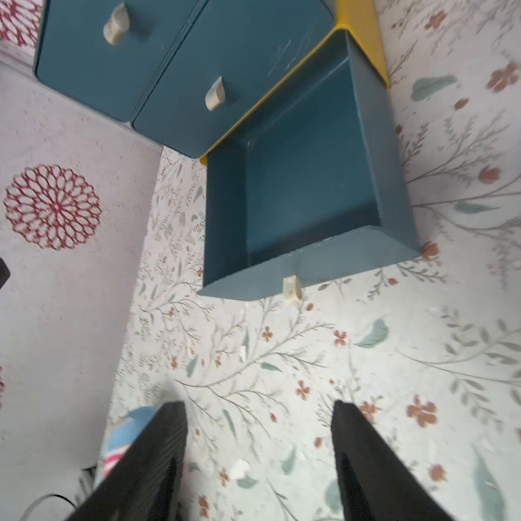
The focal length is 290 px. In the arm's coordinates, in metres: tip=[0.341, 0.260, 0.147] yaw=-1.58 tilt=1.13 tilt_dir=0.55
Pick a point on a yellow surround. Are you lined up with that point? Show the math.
Yellow surround: pixel (363, 18)
Spot straight below the gripper: (428, 409)
Gap right in the image: about 0.029 m, after correcting for the viewing angle (in raw pixels, the point is left of the landing spot)
Gap up in the image: about 0.258 m
Image right, in the arm's axes = (cos(yaw), sin(yaw)) = (cos(-1.58), sin(-1.58)) = (-0.009, -1.000)
Image up, in the arm's axes = (-sin(yaw), cos(yaw)) = (1.000, -0.009)
Move = gap right * image right + gap up * image up = 0.029 * (-0.009, -1.000) + 0.258 * (1.000, -0.009) = (0.258, -0.031) m
Goal = tip + move = (0.341, 0.260) + (0.258, -0.031) = (0.599, 0.229) m
Length of the move = sqrt(0.258^2 + (-0.031)^2) = 0.260 m
Lined up (within 0.02 m)? 0.260 >= 0.02, so no
